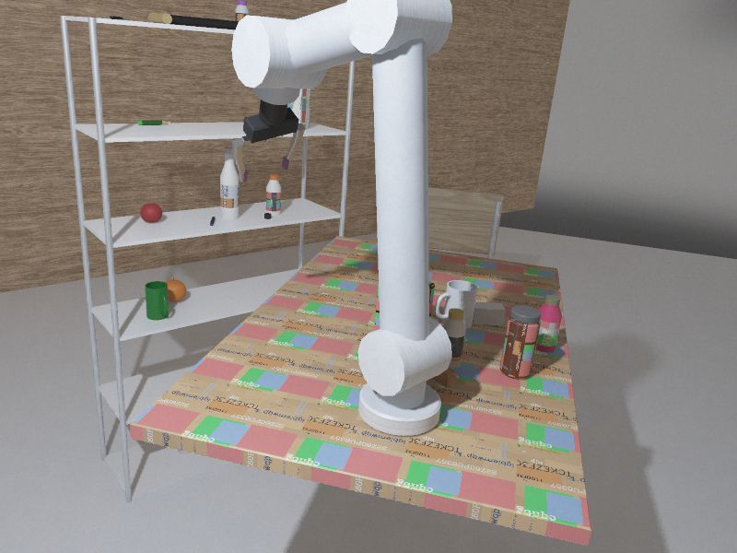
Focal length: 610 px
the spot at (459,342) vs the block at (488,313) nearer - The spot at (459,342)
camera range to the bottle at (549,324) - 4.2 ft
the jar at (520,342)-the spot at (495,272) closer to camera - The jar at (520,342)
the spot at (99,312) camera depth - 6.4 ft
the spot at (271,454) depth value - 3.0 ft
